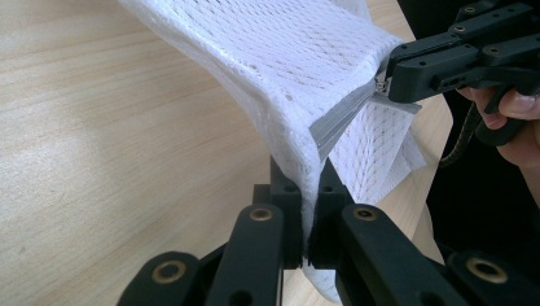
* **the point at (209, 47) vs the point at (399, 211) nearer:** The point at (209, 47).
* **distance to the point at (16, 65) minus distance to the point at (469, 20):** -6.6 cm.
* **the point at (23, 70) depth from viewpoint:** 10.2 cm.
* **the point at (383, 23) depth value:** 37.9 cm.
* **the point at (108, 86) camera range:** 12.0 cm.
